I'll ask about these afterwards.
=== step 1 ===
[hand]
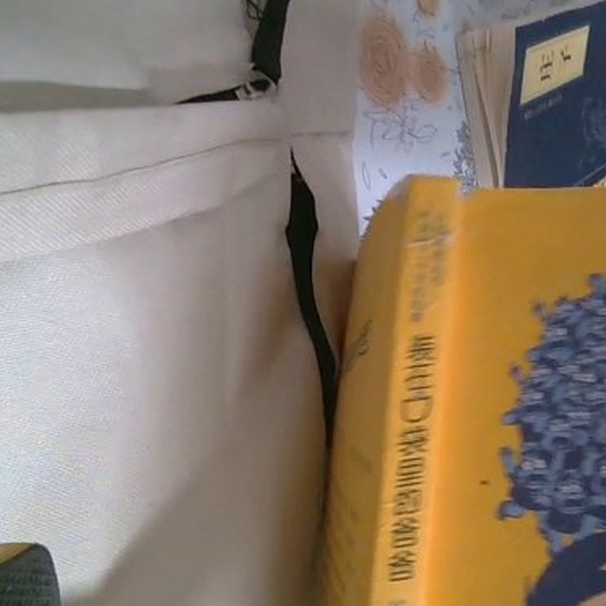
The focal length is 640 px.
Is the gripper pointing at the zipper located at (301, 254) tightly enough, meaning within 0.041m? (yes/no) Yes.
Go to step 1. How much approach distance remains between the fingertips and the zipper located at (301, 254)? 0.173m ahead.
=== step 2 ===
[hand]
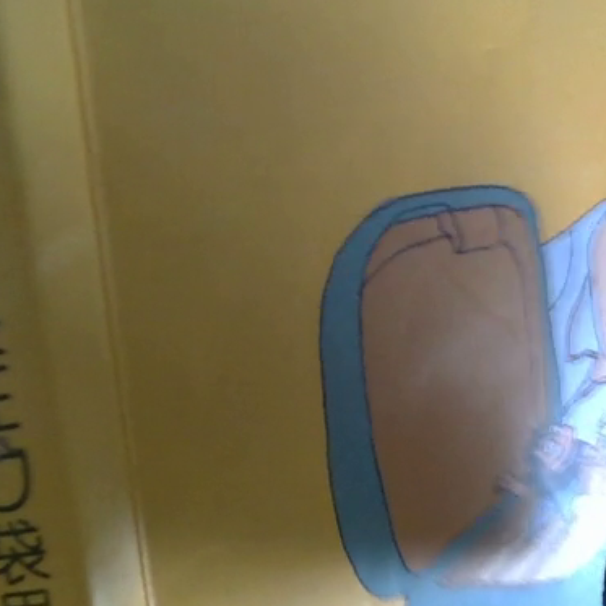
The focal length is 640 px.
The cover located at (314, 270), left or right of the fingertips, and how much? 0.006m left or so.
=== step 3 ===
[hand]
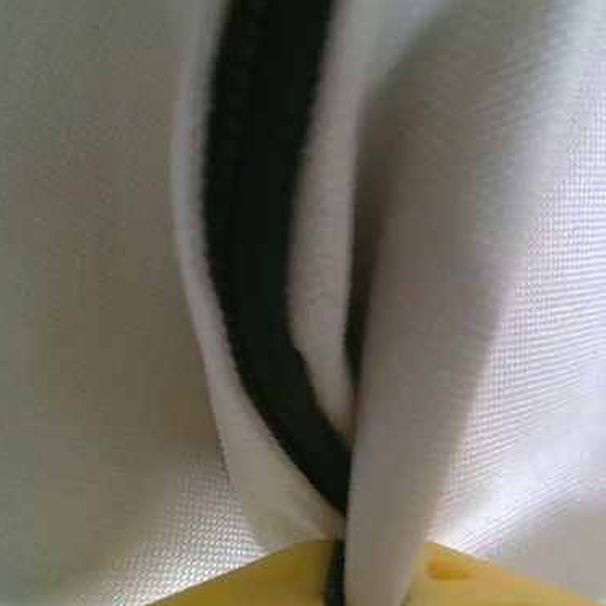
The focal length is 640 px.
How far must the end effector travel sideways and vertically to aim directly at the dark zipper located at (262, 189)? Adjust 0.014m left and 0.053m up.
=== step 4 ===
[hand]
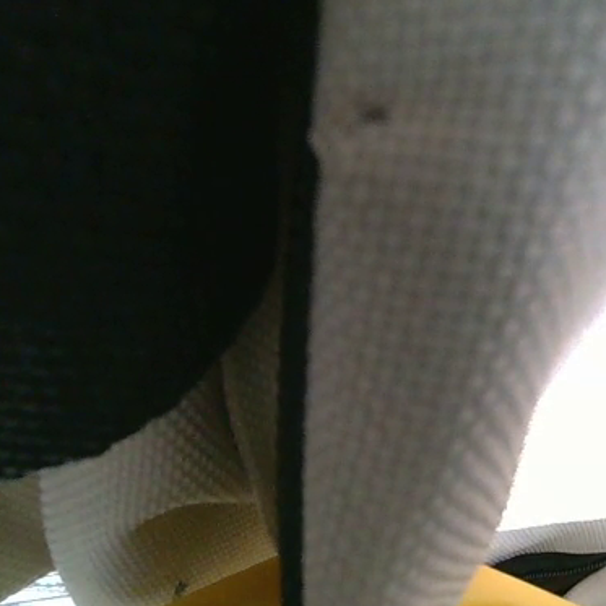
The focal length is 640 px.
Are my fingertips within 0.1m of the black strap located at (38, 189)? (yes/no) Yes.
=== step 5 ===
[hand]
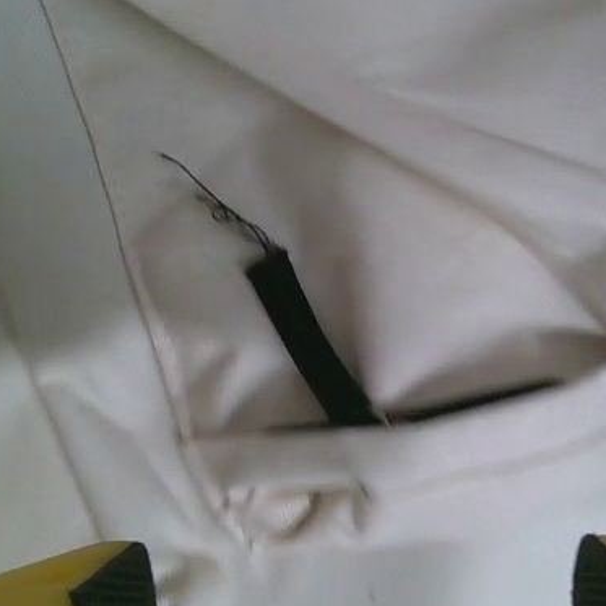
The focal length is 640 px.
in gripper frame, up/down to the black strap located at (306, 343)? Nudge it 0.003m up.
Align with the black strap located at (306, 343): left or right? Should be left.
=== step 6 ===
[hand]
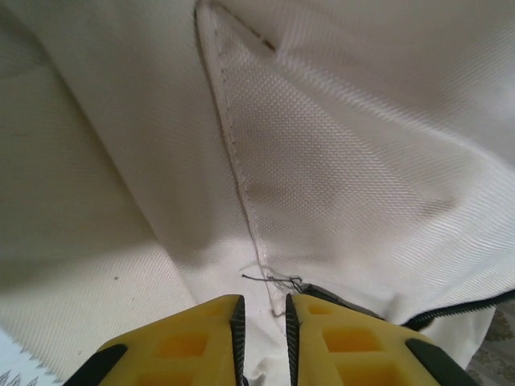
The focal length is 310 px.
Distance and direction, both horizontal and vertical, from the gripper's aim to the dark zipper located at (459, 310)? Correction is 0.089m right and 0.038m down.
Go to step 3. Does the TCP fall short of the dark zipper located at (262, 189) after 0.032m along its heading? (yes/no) No.
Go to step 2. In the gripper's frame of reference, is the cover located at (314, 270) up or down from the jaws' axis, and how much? Roughly 0.048m up.
